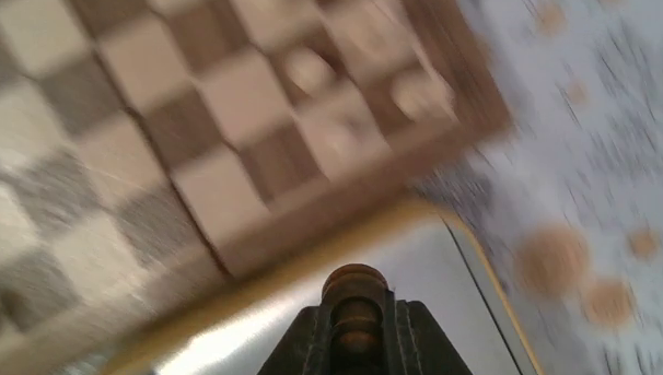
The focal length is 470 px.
Depth comparison of the spot at (274, 113) and the spot at (504, 277): the farther is the spot at (504, 277).
The camera sees the spot at (593, 51) at a depth of 22.8cm.
The distance from the spot at (504, 277) to the spot at (344, 260) is 10.5cm.
The camera sees the spot at (542, 68) at a depth of 22.8cm.
Looking through the camera, the spot at (344, 260) is about 18.6cm away.
In terms of distance to the camera, between the spot at (514, 346) and the spot at (48, 61) the larger belongs to the spot at (514, 346).
From the spot at (593, 51) to the spot at (542, 68) it is 2.9cm.
